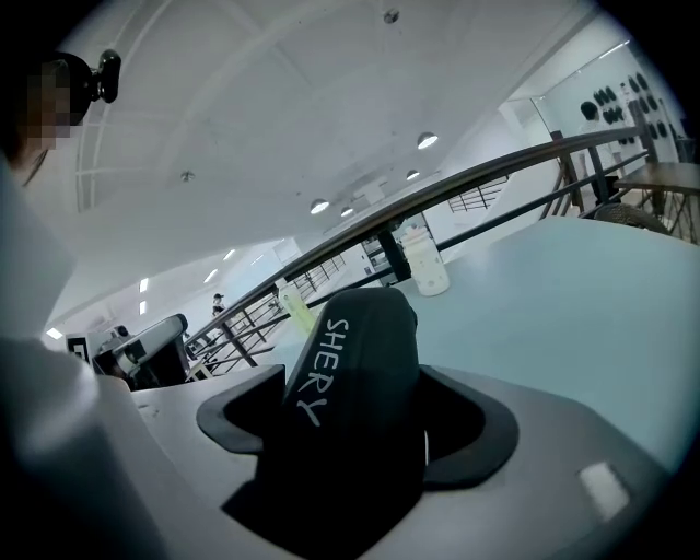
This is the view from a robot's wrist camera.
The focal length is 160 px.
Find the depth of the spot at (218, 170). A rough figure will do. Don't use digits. Seven feet.
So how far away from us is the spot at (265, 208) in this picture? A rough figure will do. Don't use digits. Thirteen feet.
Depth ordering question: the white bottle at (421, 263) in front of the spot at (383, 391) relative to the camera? No.
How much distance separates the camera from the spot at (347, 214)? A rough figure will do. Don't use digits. Twenty-four feet.
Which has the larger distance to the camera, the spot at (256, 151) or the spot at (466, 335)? The spot at (256, 151).
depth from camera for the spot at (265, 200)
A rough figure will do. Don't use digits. Twelve feet.
